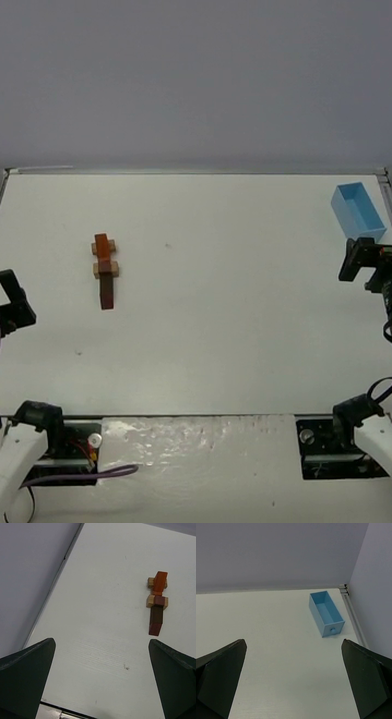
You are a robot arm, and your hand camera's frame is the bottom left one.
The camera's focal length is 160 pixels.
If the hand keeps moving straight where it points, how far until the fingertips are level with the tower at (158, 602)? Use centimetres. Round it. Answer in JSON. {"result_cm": 26}
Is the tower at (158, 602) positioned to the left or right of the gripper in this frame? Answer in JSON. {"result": "right"}
